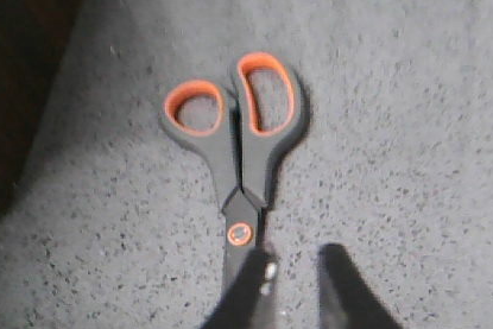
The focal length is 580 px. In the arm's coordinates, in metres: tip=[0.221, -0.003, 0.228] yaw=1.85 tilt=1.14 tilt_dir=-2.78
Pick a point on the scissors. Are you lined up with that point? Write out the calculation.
Scissors: pixel (241, 153)
Going straight down, the gripper lands at: (303, 296)
Error right in the image ≈ -0.045 m
Error up in the image ≈ 0.134 m
Image right, in the arm's axes = (cos(yaw), sin(yaw)) = (cos(1.85), sin(1.85)) = (-0.276, 0.961)
Image up, in the arm's axes = (-sin(yaw), cos(yaw)) = (-0.961, -0.276)
Move = error right · image right + error up · image up = -0.045 · (-0.276, 0.961) + 0.134 · (-0.961, -0.276) = (-0.116, -0.080) m
New position = tip + move = (0.221, -0.003) + (-0.116, -0.080) = (0.105, -0.083) m
Distance to move = √((-0.116)² + (-0.080)²) = 0.141 m
Lined up (within 0.02 m)? 0.141 ≥ 0.02, so no
